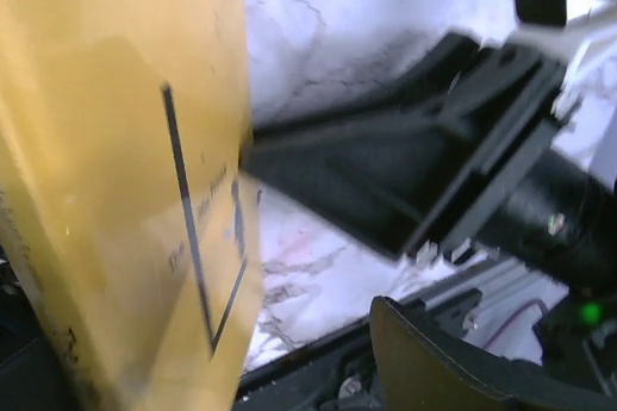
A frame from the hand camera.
<question>Depth reading at the book? Use inches. Format: JSON</question>
<answer>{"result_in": 3.4}</answer>
<question>Should you shift left or right to be lined up with the book? Format: JSON</question>
<answer>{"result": "left"}</answer>
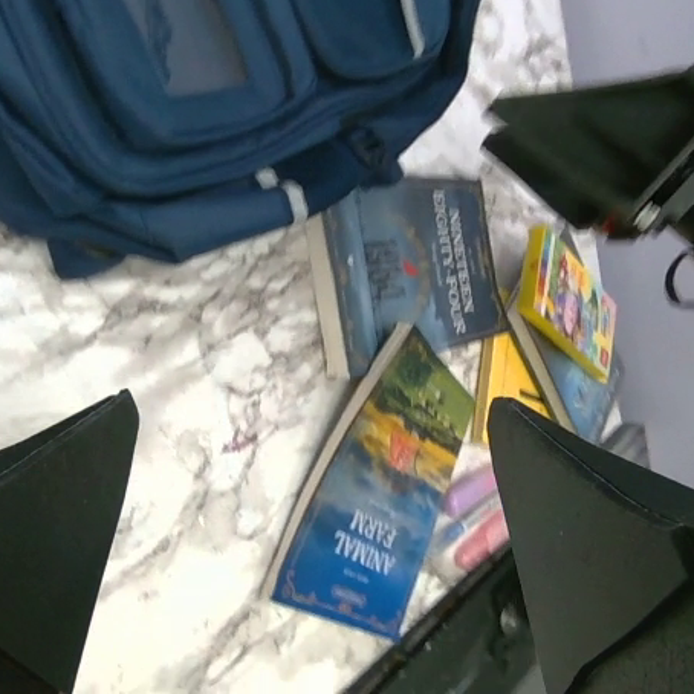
<question>Depth reading at the bag at [155, 109]? Use inches. Format: JSON</question>
<answer>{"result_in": 9.5}</answer>
<question>Should you shift left or right to be lined up with the bag at [155, 109]? Format: JSON</question>
<answer>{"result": "left"}</answer>
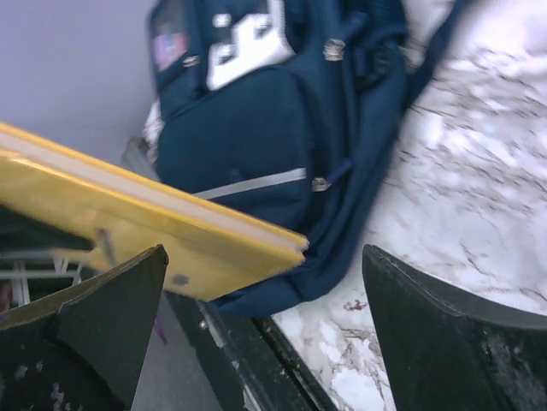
<question>Depth reading at the book at [223, 250]? Use inches. Format: JSON</question>
<answer>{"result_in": 6.9}</answer>
<question>Should you shift left or right to be lined up with the strap at [439, 42]? Format: JSON</question>
<answer>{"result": "right"}</answer>
